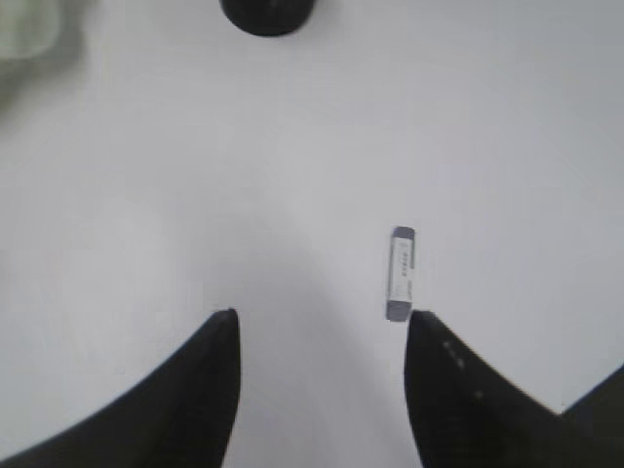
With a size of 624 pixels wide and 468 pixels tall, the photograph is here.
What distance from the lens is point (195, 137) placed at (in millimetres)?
331

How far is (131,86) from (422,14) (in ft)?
0.788

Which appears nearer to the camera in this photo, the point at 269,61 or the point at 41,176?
the point at 41,176

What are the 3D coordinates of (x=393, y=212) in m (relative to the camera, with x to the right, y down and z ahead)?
(0.058, -0.003, 0.340)

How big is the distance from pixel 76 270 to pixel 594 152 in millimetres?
390

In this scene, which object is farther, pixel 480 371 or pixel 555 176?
pixel 555 176

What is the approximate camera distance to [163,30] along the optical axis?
1.158ft

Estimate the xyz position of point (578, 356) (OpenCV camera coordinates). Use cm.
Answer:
(18.4, 9.6, 33.3)

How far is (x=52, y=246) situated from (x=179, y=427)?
259 millimetres

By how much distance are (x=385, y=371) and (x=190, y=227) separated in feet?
0.510

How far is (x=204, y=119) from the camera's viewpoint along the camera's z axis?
13.25 inches

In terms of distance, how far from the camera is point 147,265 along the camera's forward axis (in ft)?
0.981

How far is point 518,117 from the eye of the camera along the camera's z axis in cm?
38.5

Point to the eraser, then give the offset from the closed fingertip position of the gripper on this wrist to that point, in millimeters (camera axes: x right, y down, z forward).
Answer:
(400,274), offset (56, 6, 196)

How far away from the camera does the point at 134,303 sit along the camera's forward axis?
0.291 metres

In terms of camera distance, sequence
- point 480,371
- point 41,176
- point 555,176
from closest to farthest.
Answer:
point 480,371, point 41,176, point 555,176

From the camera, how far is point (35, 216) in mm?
296

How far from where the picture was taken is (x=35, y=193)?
0.987 feet
